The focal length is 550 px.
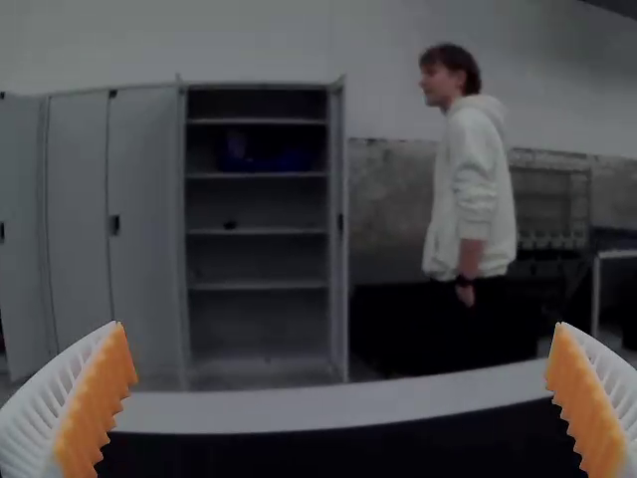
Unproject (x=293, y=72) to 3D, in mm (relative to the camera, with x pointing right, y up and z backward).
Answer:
(-398, 1289, -3818)

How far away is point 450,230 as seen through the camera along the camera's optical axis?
186.2 centimetres

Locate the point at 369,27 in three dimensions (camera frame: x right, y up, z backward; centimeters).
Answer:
(17.5, 174.2, -400.9)

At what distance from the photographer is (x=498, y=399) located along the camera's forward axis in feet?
3.322

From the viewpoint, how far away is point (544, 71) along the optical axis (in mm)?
4391

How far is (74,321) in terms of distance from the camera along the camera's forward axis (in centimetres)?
328.6

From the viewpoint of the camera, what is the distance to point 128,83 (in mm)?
3508

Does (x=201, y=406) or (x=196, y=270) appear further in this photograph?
(x=196, y=270)

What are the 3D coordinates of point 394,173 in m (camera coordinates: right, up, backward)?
(0.364, 0.579, -4.212)

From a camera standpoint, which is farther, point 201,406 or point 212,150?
point 212,150

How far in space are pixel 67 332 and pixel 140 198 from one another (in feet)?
3.528

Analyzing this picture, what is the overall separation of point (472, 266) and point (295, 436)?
1.118 meters

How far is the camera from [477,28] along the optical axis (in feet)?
13.820

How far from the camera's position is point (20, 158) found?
2915mm

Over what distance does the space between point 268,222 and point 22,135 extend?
1.902 meters

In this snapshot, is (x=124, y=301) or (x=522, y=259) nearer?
(x=124, y=301)

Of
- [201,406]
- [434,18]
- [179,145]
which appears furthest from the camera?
[434,18]

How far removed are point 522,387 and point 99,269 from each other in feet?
9.880

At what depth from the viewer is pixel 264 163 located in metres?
3.645

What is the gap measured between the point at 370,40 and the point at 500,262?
108.07 inches

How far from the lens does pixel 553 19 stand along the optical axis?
4356mm

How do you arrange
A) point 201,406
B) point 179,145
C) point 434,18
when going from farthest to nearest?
point 434,18, point 179,145, point 201,406

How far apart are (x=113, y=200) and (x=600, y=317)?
3.309 meters
